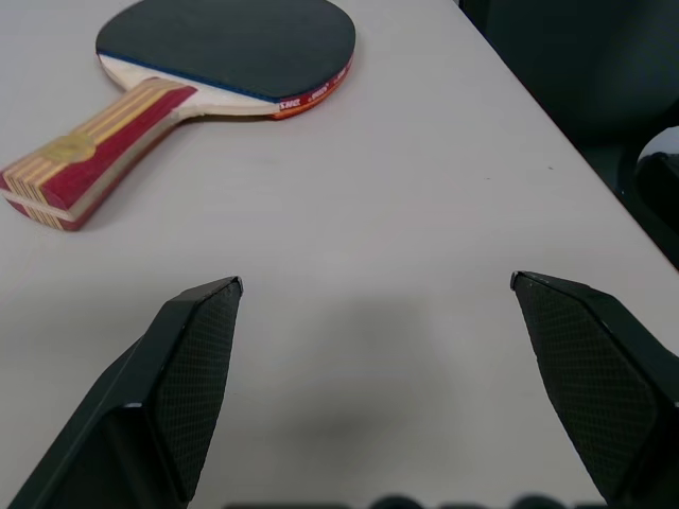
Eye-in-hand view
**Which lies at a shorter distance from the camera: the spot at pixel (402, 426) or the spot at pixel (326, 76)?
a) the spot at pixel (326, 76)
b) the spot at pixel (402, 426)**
b

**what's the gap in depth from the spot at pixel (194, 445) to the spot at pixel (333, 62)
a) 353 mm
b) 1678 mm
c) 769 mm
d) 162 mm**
d

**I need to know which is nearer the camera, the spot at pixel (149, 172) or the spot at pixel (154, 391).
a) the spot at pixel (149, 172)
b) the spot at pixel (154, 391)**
b

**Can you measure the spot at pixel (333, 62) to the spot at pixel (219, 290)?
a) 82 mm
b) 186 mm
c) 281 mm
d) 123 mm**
b

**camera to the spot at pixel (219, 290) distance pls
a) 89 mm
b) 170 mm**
a

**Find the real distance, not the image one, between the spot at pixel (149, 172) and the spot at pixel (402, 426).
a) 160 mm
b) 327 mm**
a

